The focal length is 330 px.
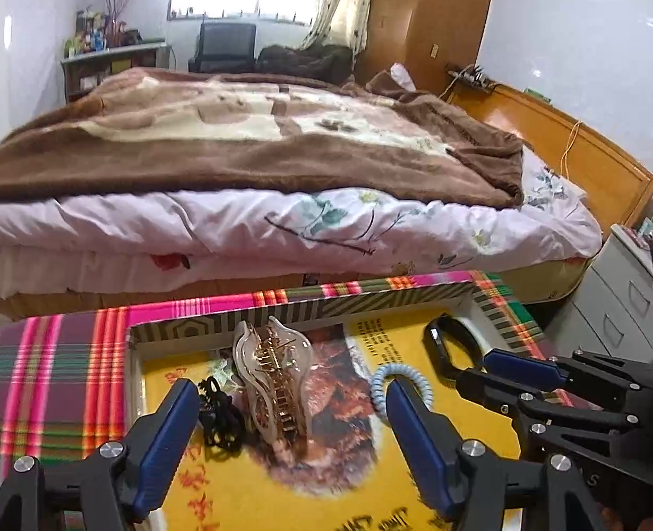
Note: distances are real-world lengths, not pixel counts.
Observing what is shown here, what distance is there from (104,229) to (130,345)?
0.329 m

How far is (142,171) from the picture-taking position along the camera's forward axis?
0.502m

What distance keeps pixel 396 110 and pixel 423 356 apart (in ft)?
5.039

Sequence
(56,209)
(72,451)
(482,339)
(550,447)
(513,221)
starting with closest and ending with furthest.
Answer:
(550,447), (72,451), (482,339), (56,209), (513,221)

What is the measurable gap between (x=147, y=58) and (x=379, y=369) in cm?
247.3

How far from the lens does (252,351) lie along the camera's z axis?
0.620 ft

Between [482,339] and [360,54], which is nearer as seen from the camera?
[482,339]

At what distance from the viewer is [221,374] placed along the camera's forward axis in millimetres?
216

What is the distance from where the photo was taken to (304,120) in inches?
38.95

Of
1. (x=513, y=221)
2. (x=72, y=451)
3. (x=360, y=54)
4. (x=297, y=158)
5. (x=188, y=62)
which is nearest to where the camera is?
(x=72, y=451)

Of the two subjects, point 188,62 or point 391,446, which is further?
point 188,62

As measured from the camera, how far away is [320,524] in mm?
148

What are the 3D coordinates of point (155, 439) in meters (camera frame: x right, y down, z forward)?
(-0.046, 0.047, 0.072)

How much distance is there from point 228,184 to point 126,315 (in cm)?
35.0

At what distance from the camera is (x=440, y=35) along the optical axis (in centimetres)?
162.6

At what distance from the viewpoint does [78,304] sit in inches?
17.83

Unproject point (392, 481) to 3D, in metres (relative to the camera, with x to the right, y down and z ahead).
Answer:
(0.047, 0.140, 0.177)

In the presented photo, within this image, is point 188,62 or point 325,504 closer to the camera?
point 325,504

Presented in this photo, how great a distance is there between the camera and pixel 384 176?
74.6 cm

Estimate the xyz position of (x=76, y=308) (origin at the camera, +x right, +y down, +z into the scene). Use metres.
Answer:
(-0.443, 0.067, 0.454)

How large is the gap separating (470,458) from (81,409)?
23.5 cm

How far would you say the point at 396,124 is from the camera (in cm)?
128.7

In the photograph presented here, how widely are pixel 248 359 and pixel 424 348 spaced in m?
0.165
